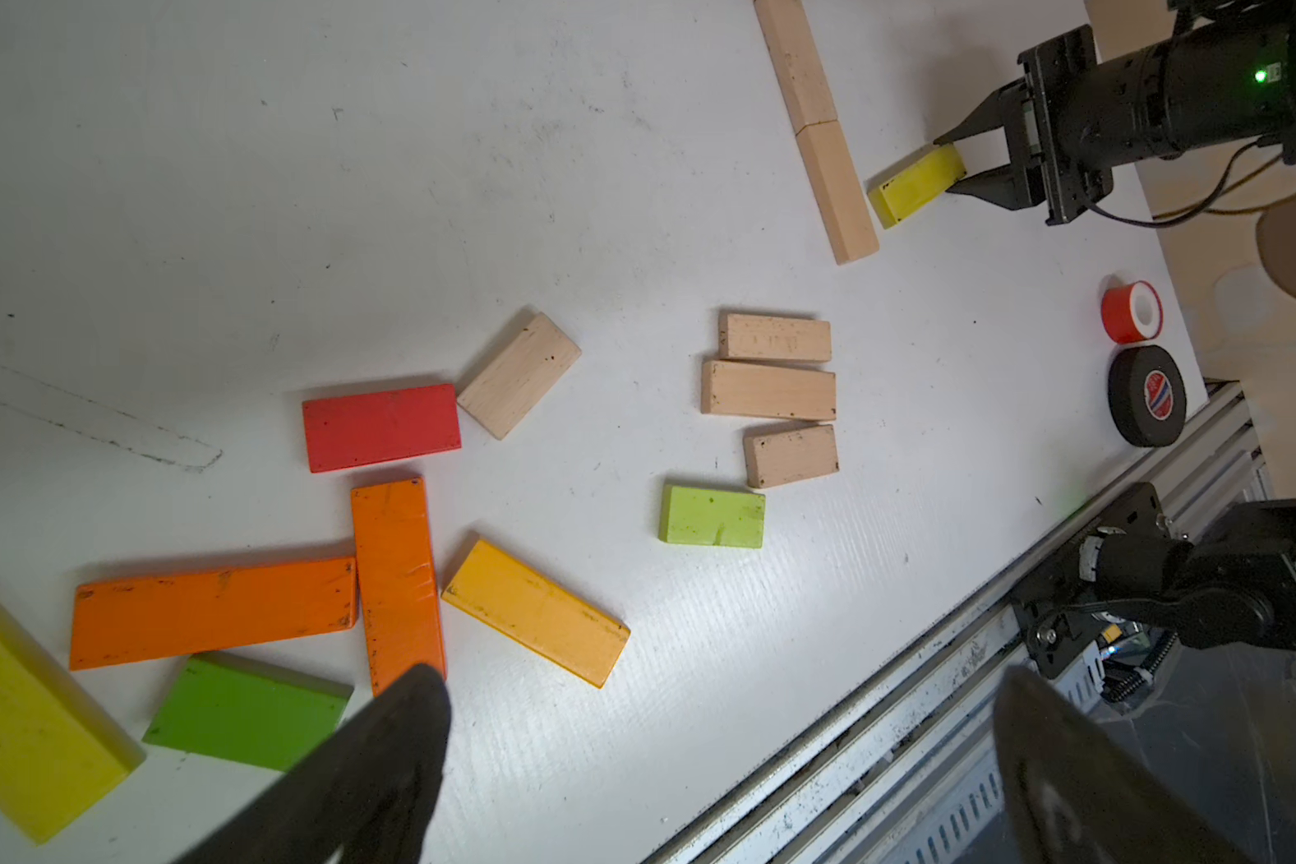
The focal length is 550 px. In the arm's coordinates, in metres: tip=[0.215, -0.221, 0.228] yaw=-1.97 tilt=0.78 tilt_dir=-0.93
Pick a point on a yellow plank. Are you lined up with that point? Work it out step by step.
Yellow plank: pixel (497, 588)
Spot straight below the gripper: (539, 560)
Offset right in the picture ≈ -0.020 m
Offset up in the picture ≈ -0.009 m
Picture right, in the arm's axes = (cos(yaw), sin(yaw)) = (cos(-1.97), sin(-1.97)) = (-0.389, -0.921)
Picture up, in the arm's axes = (-sin(yaw), cos(yaw)) = (0.921, -0.389)
Move = offset right · picture right + offset up · picture up = -0.020 · (-0.389, -0.921) + (-0.009) · (0.921, -0.389) = (-0.001, 0.022) m
Goal = tip + move = (0.215, -0.221) + (-0.001, 0.022) = (0.214, -0.199) m
Distance to move = √((-0.001)² + 0.022²) = 0.022 m
Lined up (within 0.02 m)? 0.022 ≥ 0.02, so no
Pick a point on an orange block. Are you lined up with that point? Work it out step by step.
Orange block: pixel (388, 505)
Spot straight below the gripper: (539, 560)
Offset right in the picture ≈ -0.068 m
Offset up in the picture ≈ 0.028 m
Picture right, in the arm's axes = (cos(yaw), sin(yaw)) = (cos(-1.97), sin(-1.97)) = (-0.389, -0.921)
Picture up, in the arm's axes = (-sin(yaw), cos(yaw)) = (0.921, -0.389)
Move = offset right · picture right + offset up · picture up = -0.068 · (-0.389, -0.921) + 0.028 · (0.921, -0.389) = (0.052, 0.052) m
Goal = tip + move = (0.215, -0.221) + (0.052, 0.052) = (0.267, -0.169) m
Distance to move = √(0.052² + 0.052²) = 0.074 m
Lined up (within 0.02 m)? 0.074 ≥ 0.02, so no
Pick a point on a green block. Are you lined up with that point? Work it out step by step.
Green block: pixel (245, 711)
Spot straight below the gripper: (539, 560)
Offset right in the picture ≈ -0.111 m
Offset up in the picture ≈ -0.047 m
Picture right, in the arm's axes = (cos(yaw), sin(yaw)) = (cos(-1.97), sin(-1.97)) = (-0.389, -0.921)
Picture up, in the arm's axes = (-sin(yaw), cos(yaw)) = (0.921, -0.389)
Move = offset right · picture right + offset up · picture up = -0.111 · (-0.389, -0.921) + (-0.047) · (0.921, -0.389) = (0.000, 0.121) m
Goal = tip + move = (0.215, -0.221) + (0.000, 0.121) = (0.215, -0.100) m
Distance to move = √(0.000² + 0.121²) = 0.121 m
Lined up (within 0.02 m)? 0.121 ≥ 0.02, so no
